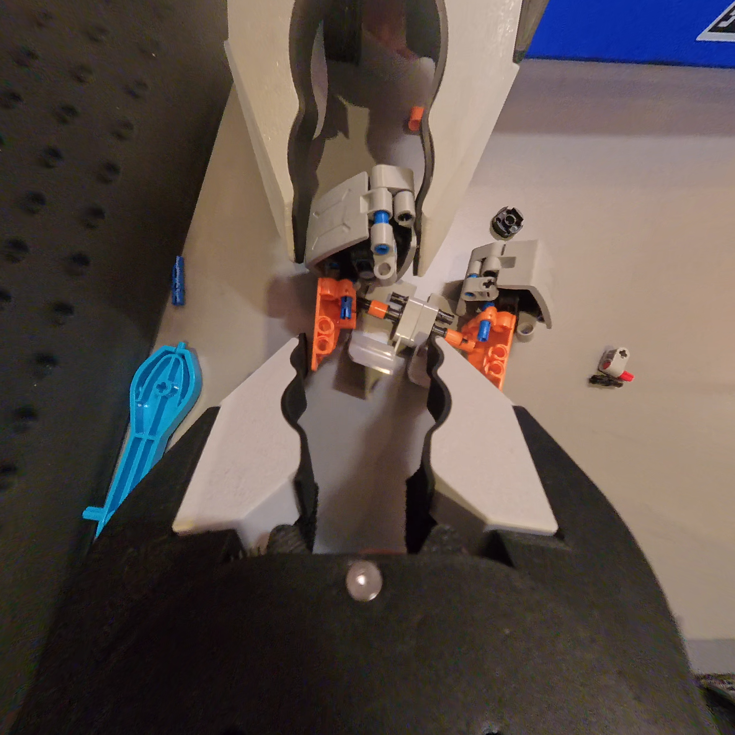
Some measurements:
What's the as-the-crow-flies distance from the grey core block at (414, 318) to the beige table at (596, 159)?
6.4 inches.
Range to the beige table at (596, 159)?
7.3 inches.
Depth reading at the grey core block at (414, 318)?
5.5 inches.
The orange panel at (330, 318) is how far from the camera?
5.1 inches.
